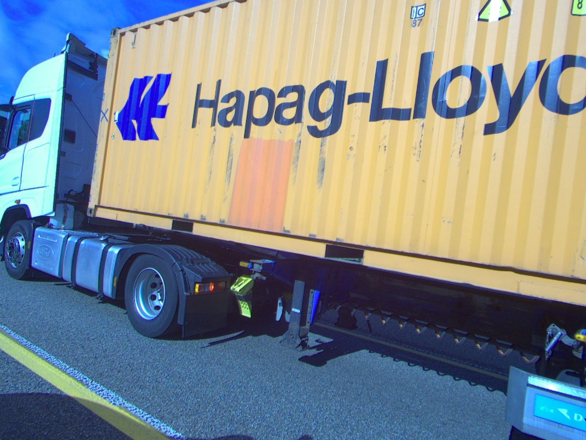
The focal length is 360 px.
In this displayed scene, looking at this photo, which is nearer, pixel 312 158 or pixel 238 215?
pixel 312 158

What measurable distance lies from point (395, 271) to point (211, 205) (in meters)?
2.08

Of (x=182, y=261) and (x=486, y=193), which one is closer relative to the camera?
(x=486, y=193)

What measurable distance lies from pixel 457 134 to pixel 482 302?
63.1 inches

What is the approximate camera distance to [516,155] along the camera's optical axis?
2.38 meters

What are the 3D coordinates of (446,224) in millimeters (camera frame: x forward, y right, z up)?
(2622, 1140, -30)

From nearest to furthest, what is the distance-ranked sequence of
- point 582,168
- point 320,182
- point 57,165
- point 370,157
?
point 582,168 → point 370,157 → point 320,182 → point 57,165

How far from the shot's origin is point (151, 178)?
455cm

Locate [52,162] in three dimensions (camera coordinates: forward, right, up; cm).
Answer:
(597, -380, 87)

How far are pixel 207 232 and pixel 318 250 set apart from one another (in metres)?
1.43

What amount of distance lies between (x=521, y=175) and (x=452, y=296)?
4.86 ft

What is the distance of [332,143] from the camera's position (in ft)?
10.3

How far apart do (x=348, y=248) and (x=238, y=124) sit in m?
1.72

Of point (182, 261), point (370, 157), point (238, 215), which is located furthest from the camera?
point (182, 261)

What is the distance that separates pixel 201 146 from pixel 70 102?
3484 mm

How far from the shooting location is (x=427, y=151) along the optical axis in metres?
2.69

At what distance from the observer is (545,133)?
2.32 m

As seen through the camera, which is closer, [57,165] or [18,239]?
[57,165]

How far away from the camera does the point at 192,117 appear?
4238mm

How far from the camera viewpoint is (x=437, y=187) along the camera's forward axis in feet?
8.73

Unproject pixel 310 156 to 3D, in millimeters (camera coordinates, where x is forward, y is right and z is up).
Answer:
(3292, 163, 558)

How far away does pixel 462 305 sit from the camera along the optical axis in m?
3.38

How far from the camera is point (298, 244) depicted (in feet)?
10.9
